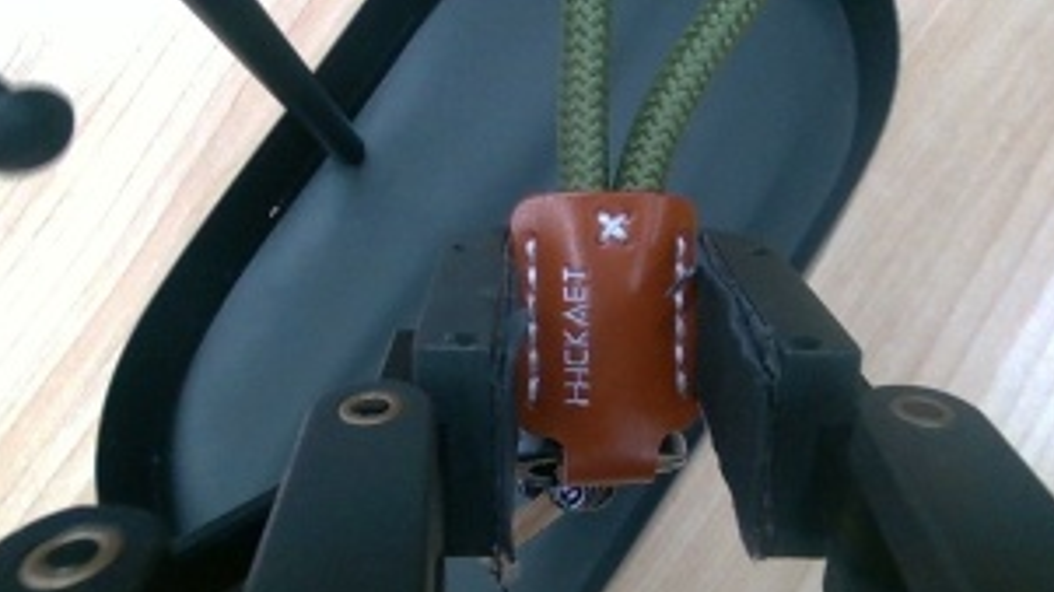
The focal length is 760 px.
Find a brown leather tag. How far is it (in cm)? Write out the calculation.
Pixel: (600, 243)
Opposite edges: (603, 193), (608, 484)
Span in pixels = √((608 - 603)² + (484 - 193)²) = 291 px
Real span ≈ 3.6 cm
Distance = focal length × real span / span in pixels = 760 × 3.6 / 291 = 9.4 cm
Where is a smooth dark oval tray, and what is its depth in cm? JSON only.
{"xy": [295, 281], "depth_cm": 25.1}
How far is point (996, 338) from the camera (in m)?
0.240
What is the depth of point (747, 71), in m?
0.254
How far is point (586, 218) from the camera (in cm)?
9.1
